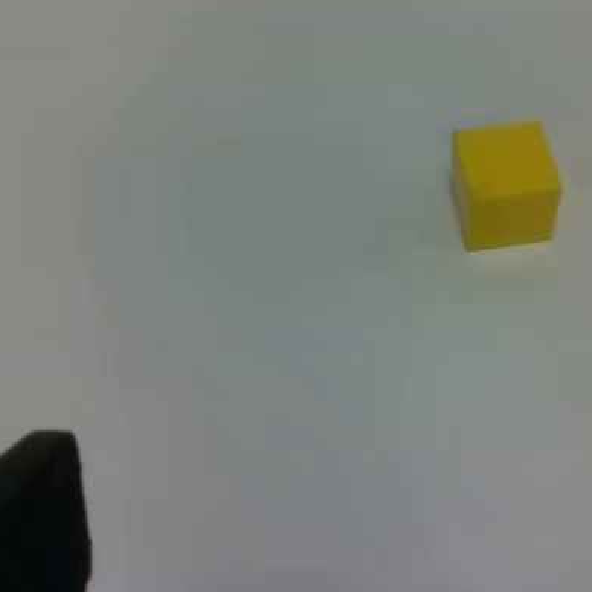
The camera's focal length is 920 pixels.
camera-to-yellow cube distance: 39.2 cm.
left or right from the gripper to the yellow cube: Right.
